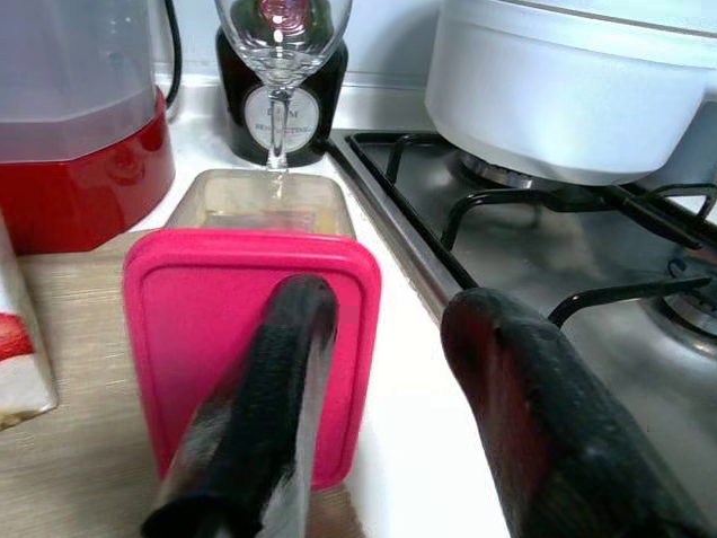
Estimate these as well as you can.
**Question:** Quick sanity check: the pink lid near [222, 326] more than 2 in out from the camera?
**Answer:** yes

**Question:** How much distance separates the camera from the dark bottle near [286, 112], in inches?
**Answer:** Looks like 11.6 in.

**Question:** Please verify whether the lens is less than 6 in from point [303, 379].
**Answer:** yes

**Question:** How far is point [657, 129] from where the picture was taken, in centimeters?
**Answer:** 27.9 cm or so.

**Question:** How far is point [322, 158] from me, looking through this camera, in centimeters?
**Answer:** Approximately 39.4 cm.

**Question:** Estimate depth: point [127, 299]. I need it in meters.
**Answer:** That's 0.101 m.

